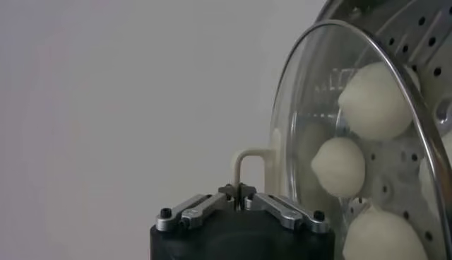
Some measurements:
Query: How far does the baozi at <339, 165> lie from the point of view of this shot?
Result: It's roughly 0.269 m from the lens.
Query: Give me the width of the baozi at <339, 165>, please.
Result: Best guess: 0.066 m.
